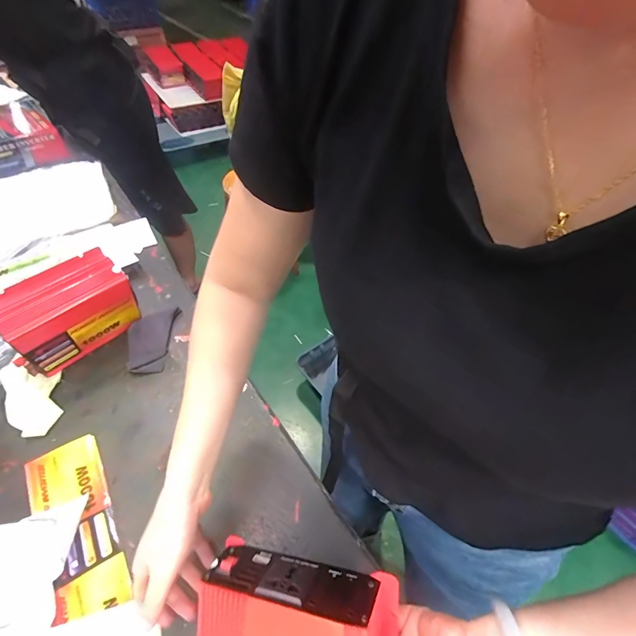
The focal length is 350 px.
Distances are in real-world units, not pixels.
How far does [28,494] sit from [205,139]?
7.312 ft

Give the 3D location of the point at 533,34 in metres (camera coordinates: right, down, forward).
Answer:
(0.081, -0.107, 0.134)

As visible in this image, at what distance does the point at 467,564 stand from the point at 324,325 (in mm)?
1078

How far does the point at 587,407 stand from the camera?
14.6cm

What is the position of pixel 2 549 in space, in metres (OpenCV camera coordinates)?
(-0.359, 0.263, 0.403)

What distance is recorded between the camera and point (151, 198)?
3.917ft

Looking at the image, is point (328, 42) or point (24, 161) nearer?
point (328, 42)

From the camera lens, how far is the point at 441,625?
0.281m

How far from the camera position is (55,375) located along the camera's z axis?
1.821 feet

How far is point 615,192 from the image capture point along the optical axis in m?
0.131

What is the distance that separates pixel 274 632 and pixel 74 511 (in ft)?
1.069

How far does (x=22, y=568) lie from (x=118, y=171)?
3.219 feet

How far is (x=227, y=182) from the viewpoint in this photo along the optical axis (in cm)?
142.2

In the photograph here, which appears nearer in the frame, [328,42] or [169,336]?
[328,42]

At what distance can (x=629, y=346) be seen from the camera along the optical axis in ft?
0.422

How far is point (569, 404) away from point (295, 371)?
123.5cm

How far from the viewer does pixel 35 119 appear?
937 millimetres

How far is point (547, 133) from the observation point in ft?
0.461

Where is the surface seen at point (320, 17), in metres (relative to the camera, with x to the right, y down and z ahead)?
(0.001, -0.147, 0.173)

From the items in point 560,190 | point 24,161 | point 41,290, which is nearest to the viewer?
point 560,190

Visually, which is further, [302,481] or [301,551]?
[302,481]

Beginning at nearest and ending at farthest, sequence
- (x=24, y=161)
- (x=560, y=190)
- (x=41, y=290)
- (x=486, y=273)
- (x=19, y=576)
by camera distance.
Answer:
(x=560, y=190) < (x=486, y=273) < (x=19, y=576) < (x=41, y=290) < (x=24, y=161)

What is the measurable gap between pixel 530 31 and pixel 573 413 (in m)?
0.152
